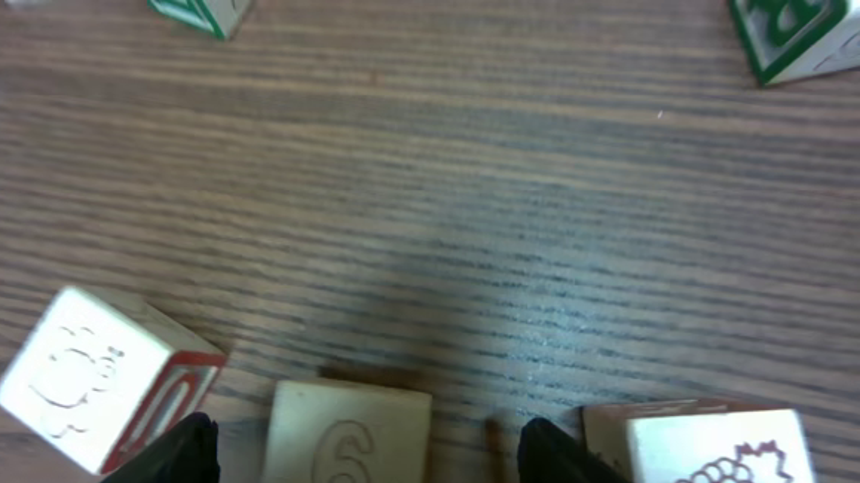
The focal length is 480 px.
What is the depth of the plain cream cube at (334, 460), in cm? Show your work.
Real span ≈ 3.0 cm
Endpoints: (267, 453), (423, 471)
Span in pixels = √((423 − 267)² + (471 − 453)²) = 157 px
Depth = focal length × real span / span in pixels = 480 × 3.0 / 157 = 9.2 cm
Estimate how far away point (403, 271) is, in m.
0.131
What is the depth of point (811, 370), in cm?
11.4
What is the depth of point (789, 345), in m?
0.116
